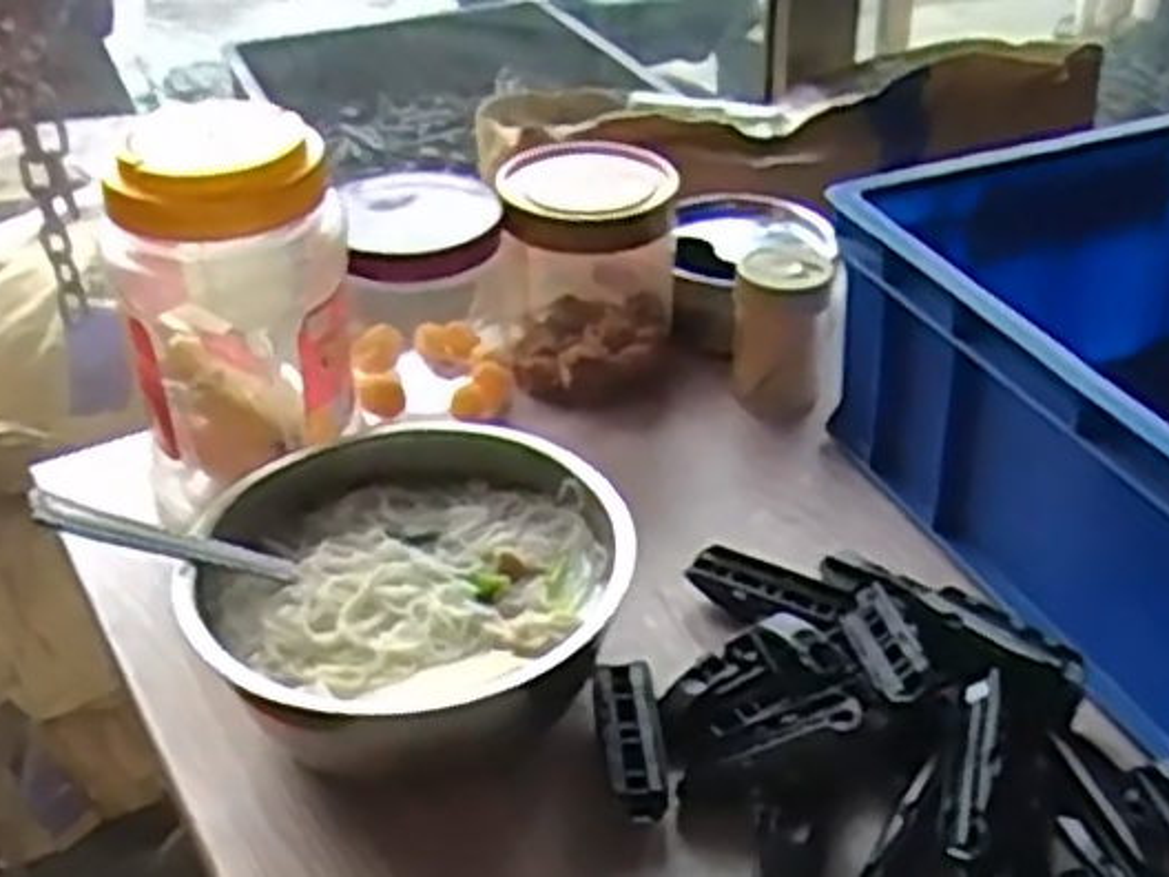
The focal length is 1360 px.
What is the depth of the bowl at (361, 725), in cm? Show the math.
Edges: (168, 590), (627, 590)
Physical size ≈ 17.2 cm
Size in the image = 627 − 168 = 459 px
Distance from the camera = focal length × physical size / size in the image = 1360 × 17.2 / 459 = 51.0 cm
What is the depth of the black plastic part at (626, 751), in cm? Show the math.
Edges: (616, 664), (648, 822)
Physical size ≈ 5.8 cm
Size in the image = √((648 − 616)² + (822 − 664)²) = 161 px
Distance from the camera = focal length × physical size / size in the image = 1360 × 5.8 / 161 = 49.0 cm
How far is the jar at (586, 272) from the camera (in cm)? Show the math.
Edges: (586, 141), (586, 405)
Physical size ≈ 13.3 cm
Size in the image = 405 − 141 = 264 px
Distance from the camera = focal length × physical size / size in the image = 1360 × 13.3 / 264 = 68.5 cm
